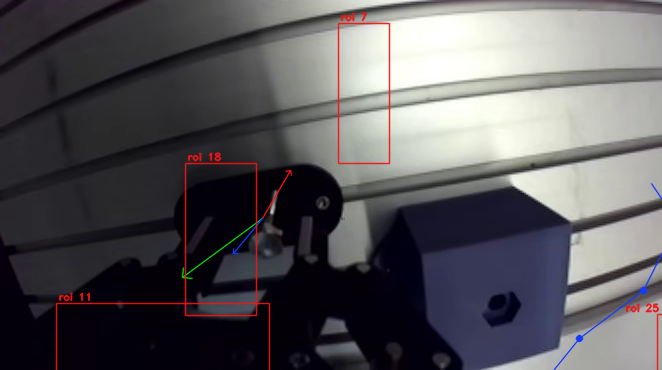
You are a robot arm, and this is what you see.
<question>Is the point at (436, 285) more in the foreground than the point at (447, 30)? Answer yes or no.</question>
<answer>Yes.</answer>
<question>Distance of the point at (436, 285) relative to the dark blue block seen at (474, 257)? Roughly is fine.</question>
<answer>About 2cm, straight-line.</answer>
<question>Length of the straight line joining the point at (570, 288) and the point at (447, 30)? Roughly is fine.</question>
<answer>It comes to 20cm.</answer>
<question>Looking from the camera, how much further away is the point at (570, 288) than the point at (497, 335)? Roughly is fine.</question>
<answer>7cm farther.</answer>
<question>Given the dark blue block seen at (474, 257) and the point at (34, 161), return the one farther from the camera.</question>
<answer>It would be the point at (34, 161).</answer>
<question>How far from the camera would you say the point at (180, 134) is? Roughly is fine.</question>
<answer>Depth: 21cm.</answer>
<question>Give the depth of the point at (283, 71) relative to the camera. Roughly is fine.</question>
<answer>Roughly 20cm.</answer>
